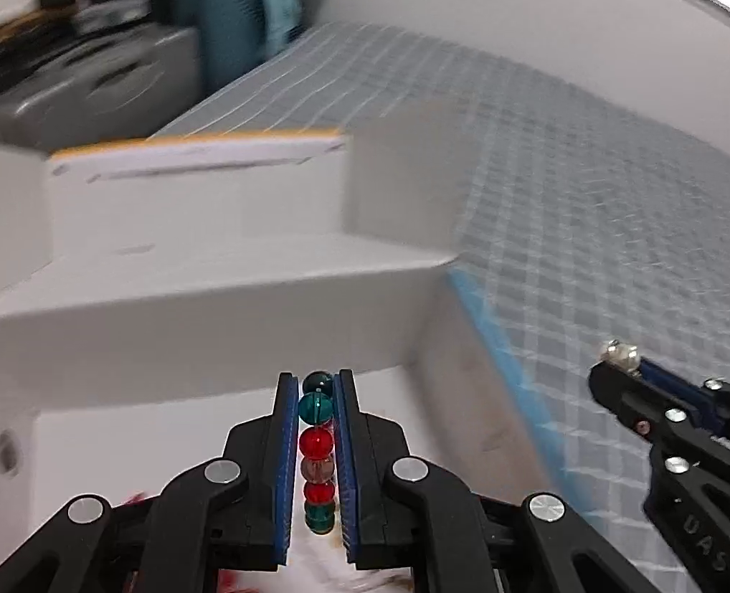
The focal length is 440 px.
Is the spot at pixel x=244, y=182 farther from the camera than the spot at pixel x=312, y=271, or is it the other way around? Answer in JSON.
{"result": "spot at pixel x=244, y=182"}
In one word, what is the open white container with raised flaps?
Box
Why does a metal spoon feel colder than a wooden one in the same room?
Metal conducts heat away from your hand faster than wood does.
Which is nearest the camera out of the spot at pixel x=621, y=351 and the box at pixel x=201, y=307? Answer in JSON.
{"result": "spot at pixel x=621, y=351"}
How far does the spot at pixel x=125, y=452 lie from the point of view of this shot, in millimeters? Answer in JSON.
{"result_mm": 277}
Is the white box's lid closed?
No, it's open.
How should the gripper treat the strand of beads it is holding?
Hold it with gentle, steady pressure so the beads don't slip out or crack.
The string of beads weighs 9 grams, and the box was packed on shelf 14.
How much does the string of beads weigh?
The string of beads weighs 9 grams.
